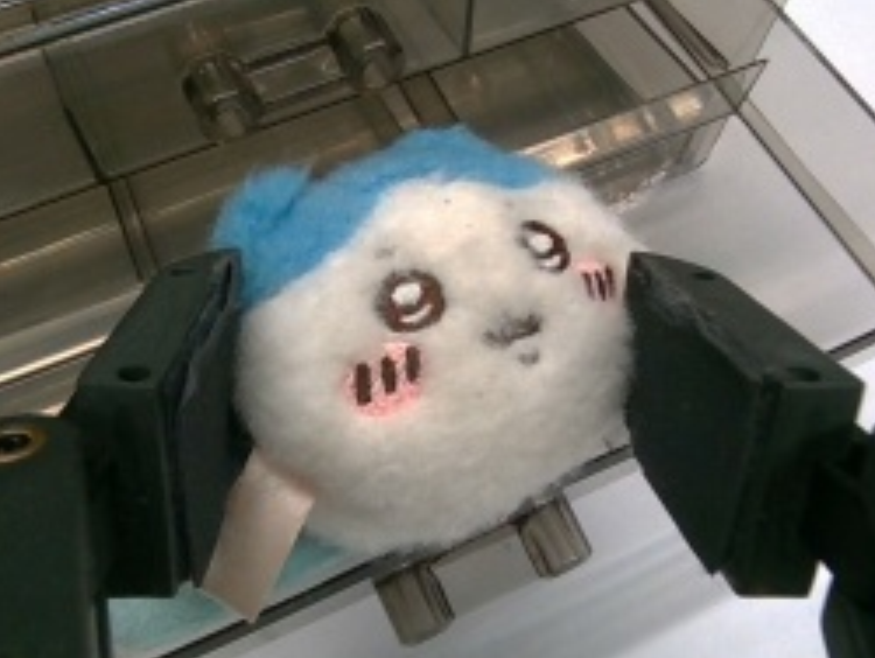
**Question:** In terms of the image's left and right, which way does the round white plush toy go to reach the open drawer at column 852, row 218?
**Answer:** right

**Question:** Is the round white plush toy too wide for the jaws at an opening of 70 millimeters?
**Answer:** no

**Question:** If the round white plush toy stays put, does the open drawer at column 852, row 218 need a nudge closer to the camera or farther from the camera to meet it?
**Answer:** closer

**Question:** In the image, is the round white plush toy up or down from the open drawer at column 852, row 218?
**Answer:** down

